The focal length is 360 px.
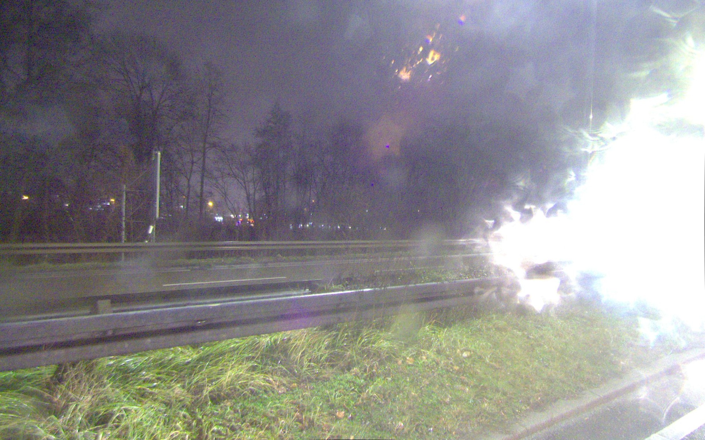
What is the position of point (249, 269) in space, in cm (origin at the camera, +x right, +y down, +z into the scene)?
(-323, 137, 1102)

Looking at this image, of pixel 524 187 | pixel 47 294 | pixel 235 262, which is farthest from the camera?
pixel 524 187

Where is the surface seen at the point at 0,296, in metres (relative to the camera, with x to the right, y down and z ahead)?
(-6.35, 1.26, 6.48)

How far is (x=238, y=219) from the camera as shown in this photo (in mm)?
17511

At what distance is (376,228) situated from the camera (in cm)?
2272

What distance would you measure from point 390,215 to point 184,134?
2496 cm

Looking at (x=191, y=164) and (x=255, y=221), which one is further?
(x=191, y=164)

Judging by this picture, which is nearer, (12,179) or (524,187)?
(12,179)

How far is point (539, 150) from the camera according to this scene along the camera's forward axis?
3732 cm

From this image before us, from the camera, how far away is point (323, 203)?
869 inches

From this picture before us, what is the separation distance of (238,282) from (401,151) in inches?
1924

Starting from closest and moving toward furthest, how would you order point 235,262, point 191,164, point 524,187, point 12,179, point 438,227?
point 235,262
point 12,179
point 438,227
point 191,164
point 524,187

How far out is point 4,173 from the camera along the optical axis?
48.7 ft

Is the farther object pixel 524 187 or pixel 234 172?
pixel 234 172

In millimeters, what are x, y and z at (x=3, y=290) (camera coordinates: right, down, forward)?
(-6865, 1272, 7055)

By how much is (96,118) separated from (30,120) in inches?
174

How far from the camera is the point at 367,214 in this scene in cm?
2210

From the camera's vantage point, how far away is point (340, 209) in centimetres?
2534

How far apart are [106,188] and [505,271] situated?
13.0m

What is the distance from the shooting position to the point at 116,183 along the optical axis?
1250 cm

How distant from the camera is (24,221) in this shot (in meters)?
15.3

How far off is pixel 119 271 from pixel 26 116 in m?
11.8

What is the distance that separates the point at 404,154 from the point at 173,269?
44.6 metres
